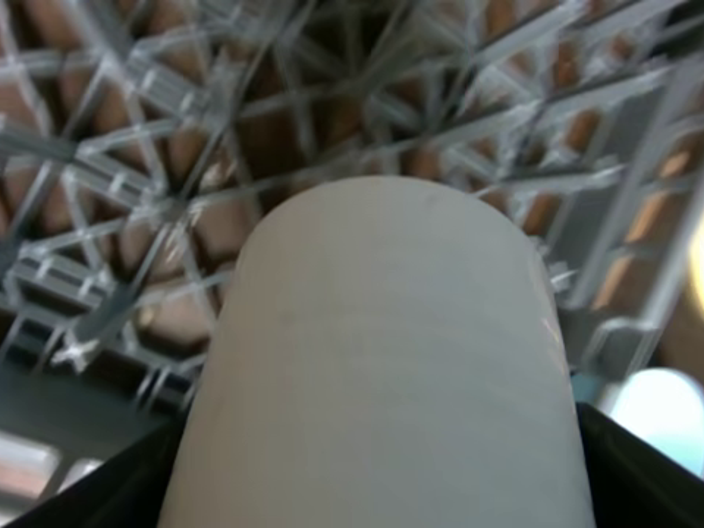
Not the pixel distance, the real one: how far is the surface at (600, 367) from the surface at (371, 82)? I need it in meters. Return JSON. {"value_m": 0.190}
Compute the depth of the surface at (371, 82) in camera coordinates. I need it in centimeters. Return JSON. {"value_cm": 25.9}
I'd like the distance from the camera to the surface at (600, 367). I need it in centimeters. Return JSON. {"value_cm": 23.2}
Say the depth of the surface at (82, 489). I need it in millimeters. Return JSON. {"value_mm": 65}
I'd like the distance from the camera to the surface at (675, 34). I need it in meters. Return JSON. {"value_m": 0.289}
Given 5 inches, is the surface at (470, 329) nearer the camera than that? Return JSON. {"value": true}
